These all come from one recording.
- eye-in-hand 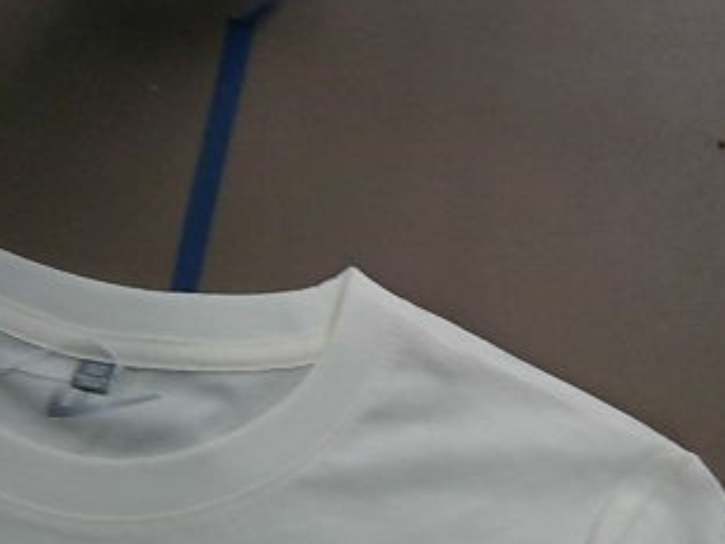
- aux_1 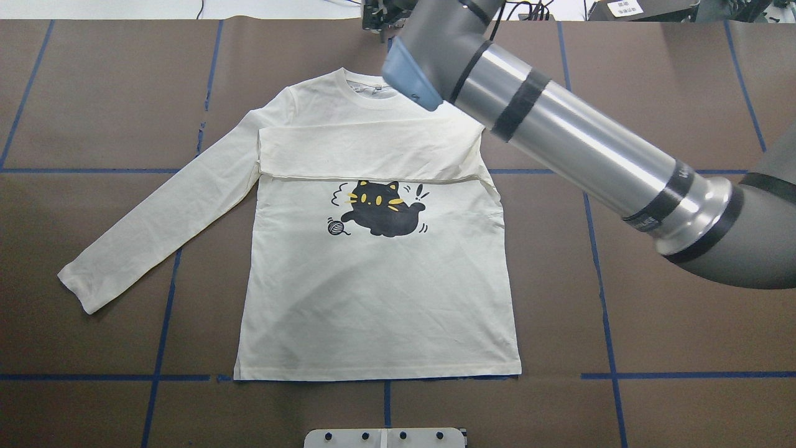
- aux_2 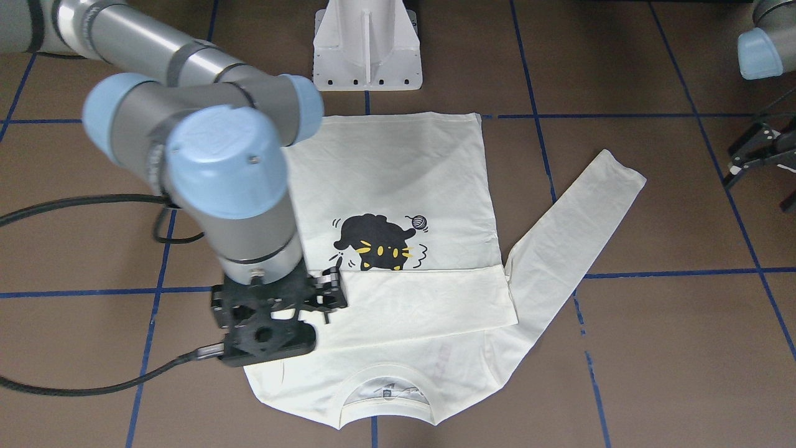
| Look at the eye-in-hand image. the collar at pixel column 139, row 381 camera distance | 39 cm. |
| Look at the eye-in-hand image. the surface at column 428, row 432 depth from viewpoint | 38 cm. |
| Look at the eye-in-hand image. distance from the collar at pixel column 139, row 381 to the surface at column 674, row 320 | 19 cm. |
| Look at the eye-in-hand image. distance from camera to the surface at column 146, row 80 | 41 cm. |
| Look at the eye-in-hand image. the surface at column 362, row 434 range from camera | 38 cm. |
